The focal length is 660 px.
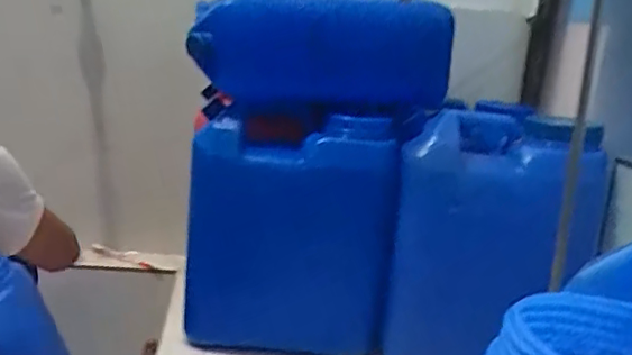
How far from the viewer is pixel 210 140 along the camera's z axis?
102.4 cm

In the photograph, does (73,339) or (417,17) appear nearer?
(417,17)

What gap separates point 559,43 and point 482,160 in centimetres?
38.6

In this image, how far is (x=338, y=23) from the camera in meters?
1.019

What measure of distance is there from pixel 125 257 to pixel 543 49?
990 millimetres

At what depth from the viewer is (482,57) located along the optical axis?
135.0 cm

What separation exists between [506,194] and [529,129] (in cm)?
11.3

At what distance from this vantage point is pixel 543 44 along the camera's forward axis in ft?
4.236

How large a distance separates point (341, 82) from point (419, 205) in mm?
248

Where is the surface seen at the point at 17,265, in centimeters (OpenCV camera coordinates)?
(-50.4, 14.9, 111.7)

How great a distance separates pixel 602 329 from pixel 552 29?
1059mm

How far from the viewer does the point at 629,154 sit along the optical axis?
106.8 cm

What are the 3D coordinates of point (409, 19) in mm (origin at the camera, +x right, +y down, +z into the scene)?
(150, -254, 1060)

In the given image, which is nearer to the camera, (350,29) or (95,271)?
(350,29)

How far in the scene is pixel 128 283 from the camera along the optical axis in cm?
145.5

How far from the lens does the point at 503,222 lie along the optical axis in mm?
1119

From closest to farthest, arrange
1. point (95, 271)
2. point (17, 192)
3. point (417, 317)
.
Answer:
1. point (17, 192)
2. point (417, 317)
3. point (95, 271)

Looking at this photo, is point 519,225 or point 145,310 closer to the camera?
point 519,225

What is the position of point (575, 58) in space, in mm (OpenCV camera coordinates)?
(516, -235, 1310)

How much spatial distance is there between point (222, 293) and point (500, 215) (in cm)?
51.4

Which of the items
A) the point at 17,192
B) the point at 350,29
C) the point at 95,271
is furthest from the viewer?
the point at 95,271

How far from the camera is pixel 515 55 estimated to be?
139.3 cm

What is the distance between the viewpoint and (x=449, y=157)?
104.2 centimetres
